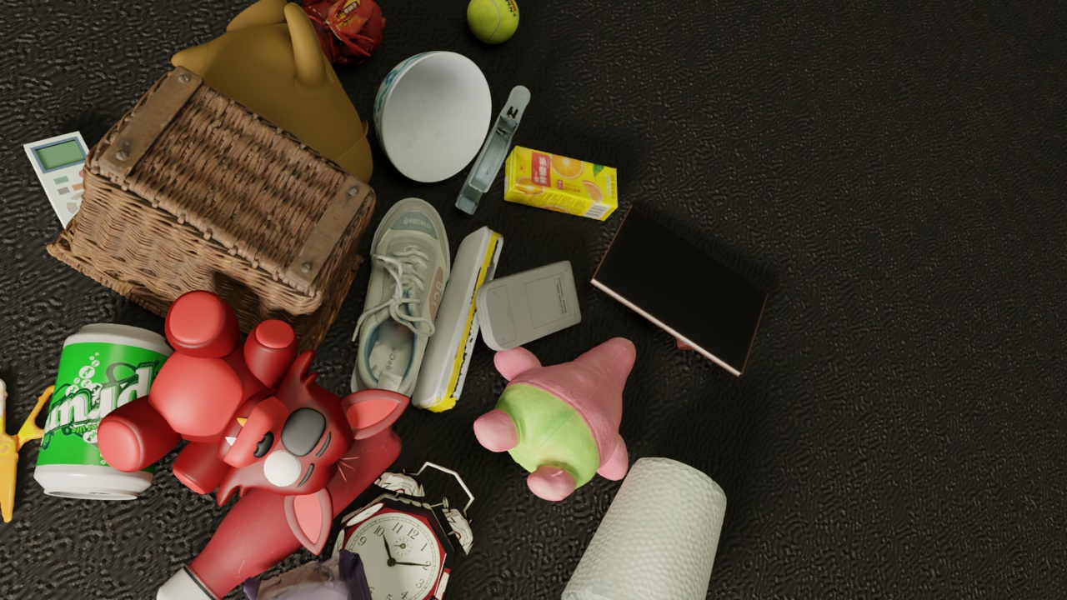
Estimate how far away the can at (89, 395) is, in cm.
65.9
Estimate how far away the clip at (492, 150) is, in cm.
90.6
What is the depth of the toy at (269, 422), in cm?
62.5
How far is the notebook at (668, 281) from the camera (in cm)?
93.7
